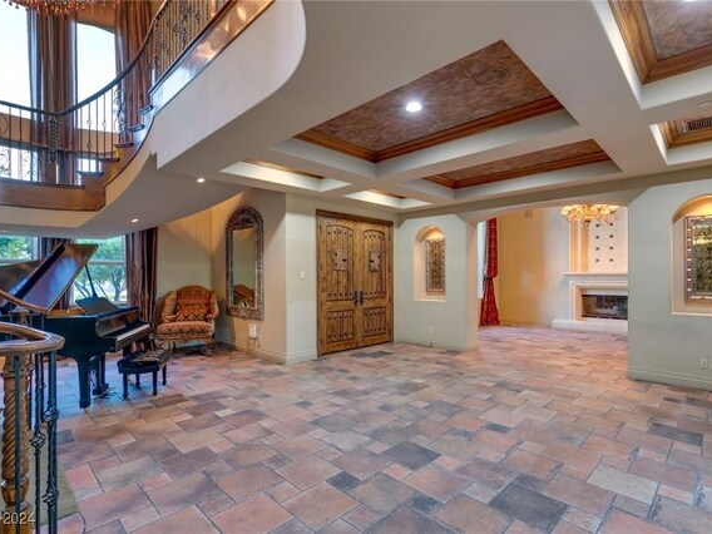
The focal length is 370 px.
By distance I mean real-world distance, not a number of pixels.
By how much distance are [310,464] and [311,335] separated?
3.40 m

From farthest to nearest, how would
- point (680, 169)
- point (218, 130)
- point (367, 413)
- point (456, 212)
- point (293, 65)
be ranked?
point (456, 212)
point (680, 169)
point (367, 413)
point (218, 130)
point (293, 65)

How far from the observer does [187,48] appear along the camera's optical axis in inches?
136

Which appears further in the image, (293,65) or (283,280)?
(283,280)

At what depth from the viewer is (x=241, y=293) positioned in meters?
6.85

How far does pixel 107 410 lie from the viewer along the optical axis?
12.8ft

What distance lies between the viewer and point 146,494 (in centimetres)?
239

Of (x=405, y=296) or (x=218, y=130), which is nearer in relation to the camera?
(x=218, y=130)

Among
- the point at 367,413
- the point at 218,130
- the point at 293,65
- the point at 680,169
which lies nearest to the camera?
the point at 293,65

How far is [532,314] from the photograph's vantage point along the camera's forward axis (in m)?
10.1

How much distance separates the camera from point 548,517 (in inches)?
82.6

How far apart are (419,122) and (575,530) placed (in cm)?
335

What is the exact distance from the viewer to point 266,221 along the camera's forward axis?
20.3ft

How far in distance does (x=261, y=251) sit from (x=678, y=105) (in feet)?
17.7

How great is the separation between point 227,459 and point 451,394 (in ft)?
8.22

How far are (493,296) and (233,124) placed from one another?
29.7ft

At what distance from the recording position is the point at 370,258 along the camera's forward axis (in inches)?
279

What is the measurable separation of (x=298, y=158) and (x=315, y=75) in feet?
5.94

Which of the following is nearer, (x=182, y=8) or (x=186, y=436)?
(x=186, y=436)

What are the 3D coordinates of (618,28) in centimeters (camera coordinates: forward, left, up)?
(207, -149, 136)

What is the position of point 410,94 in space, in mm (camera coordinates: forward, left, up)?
(3069, -453, 1427)

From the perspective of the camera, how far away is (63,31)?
709cm

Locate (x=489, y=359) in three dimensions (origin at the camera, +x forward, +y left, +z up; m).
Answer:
(5.98, -2.17, -1.49)
